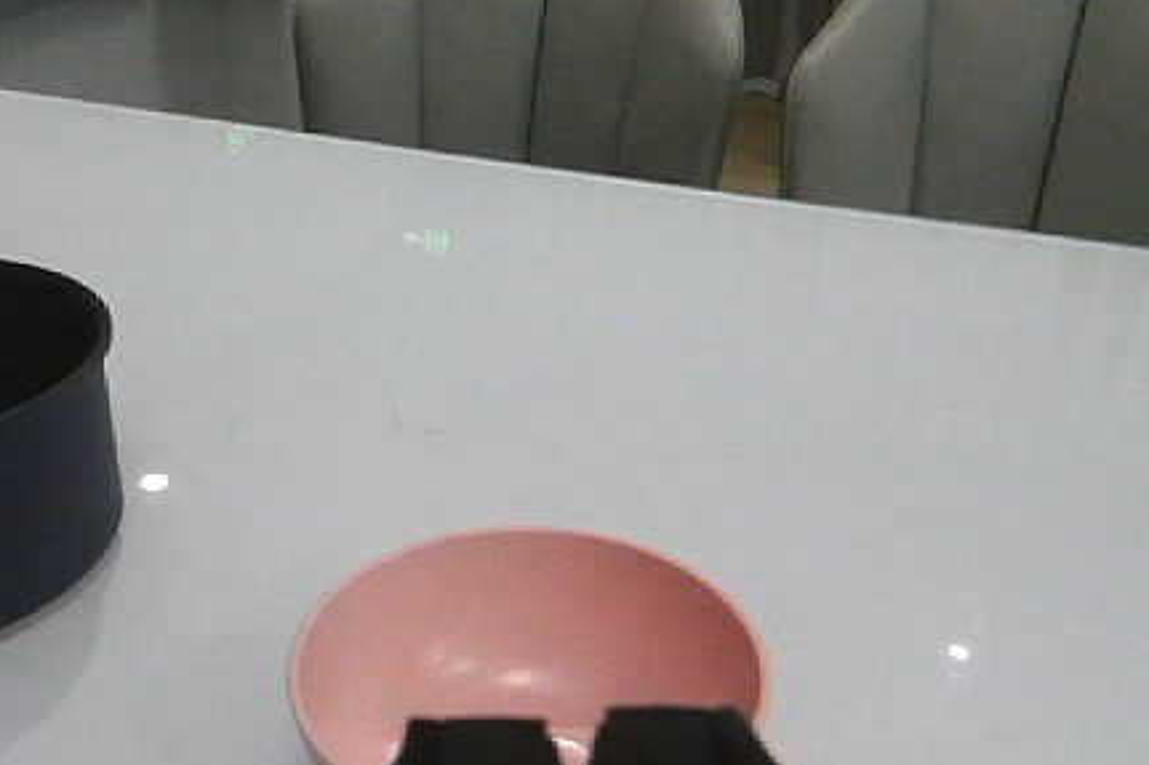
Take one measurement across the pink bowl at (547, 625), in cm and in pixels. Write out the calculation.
True size ≈ 13.2 cm
Edge pixels: (292, 689), (759, 643)
Size in pixels = sqrt((759 - 292)^2 + (689 - 643)^2) = 469 px
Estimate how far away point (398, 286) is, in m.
0.741
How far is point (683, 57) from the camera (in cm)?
126.4
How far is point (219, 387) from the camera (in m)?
0.624
